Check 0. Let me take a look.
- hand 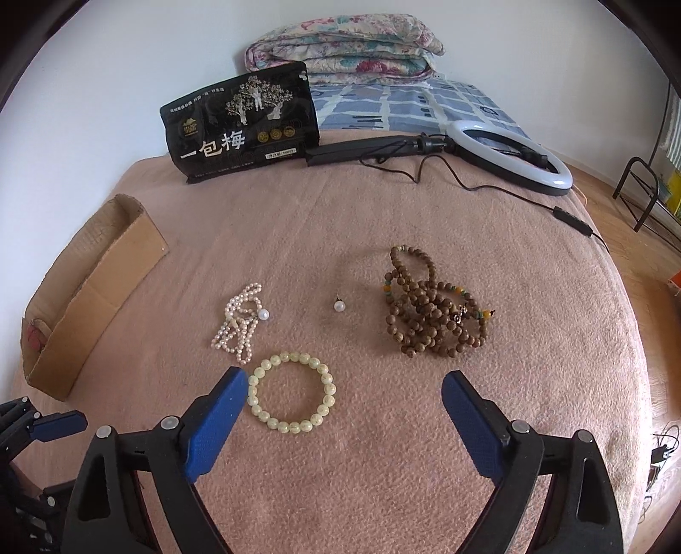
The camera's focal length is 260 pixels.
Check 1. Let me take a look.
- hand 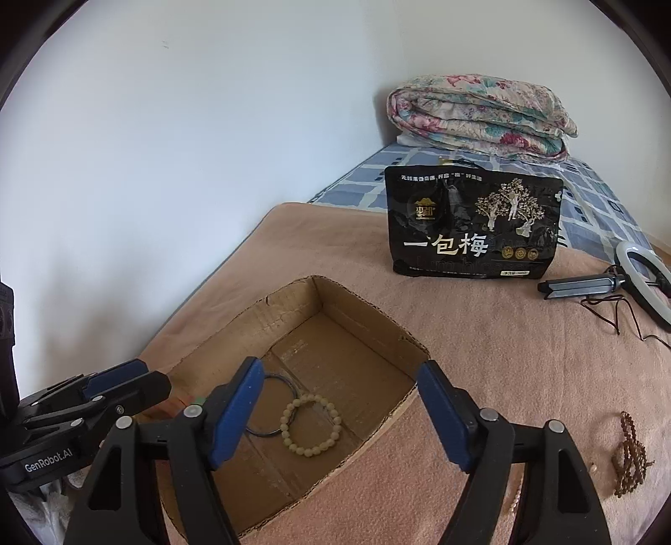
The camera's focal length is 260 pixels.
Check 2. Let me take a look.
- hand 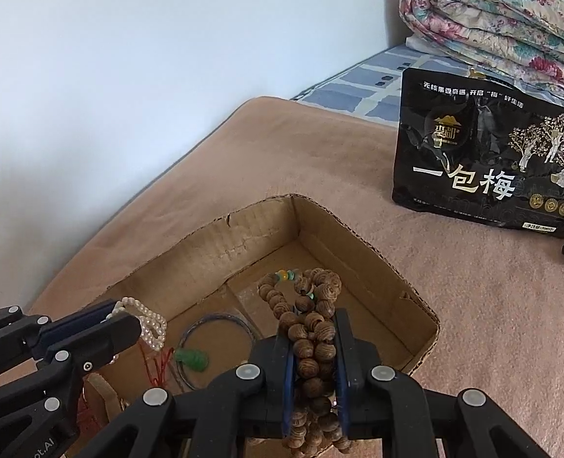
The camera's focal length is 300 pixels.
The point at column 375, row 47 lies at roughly 77 cm from the camera.
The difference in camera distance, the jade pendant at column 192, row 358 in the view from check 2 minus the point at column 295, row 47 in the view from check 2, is -32 cm.
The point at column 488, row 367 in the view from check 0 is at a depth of 16 cm.
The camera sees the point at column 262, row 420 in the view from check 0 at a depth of 15 cm.
